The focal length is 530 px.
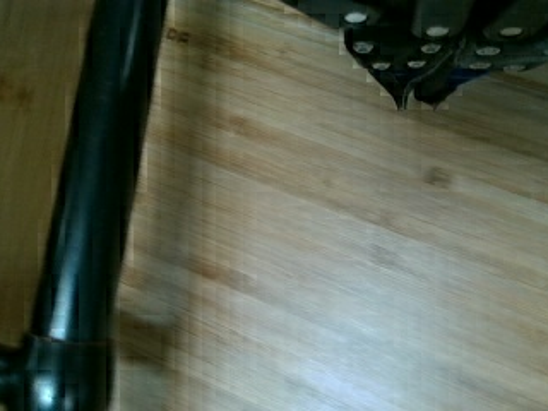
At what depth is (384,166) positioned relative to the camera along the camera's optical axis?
8.03 inches

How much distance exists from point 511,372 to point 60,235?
156 millimetres

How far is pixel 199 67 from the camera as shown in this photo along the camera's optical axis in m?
0.228

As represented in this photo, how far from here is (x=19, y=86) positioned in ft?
0.672

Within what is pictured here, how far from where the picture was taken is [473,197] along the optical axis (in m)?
0.194

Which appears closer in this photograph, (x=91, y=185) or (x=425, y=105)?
(x=91, y=185)

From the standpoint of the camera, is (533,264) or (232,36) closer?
(533,264)

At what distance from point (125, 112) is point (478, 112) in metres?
0.128

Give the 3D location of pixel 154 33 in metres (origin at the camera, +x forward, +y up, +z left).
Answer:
(0.173, 0.055, 0.038)

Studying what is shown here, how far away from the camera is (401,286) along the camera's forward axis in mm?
196

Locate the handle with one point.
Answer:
(88, 223)

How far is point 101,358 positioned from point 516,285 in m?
0.141

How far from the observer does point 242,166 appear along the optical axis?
218mm

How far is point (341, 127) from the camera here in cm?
21.0

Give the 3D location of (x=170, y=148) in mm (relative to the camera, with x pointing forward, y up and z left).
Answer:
(226, 24, 43)

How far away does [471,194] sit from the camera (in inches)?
7.67

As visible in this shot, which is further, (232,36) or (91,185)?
(232,36)

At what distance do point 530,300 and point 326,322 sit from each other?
7.5cm
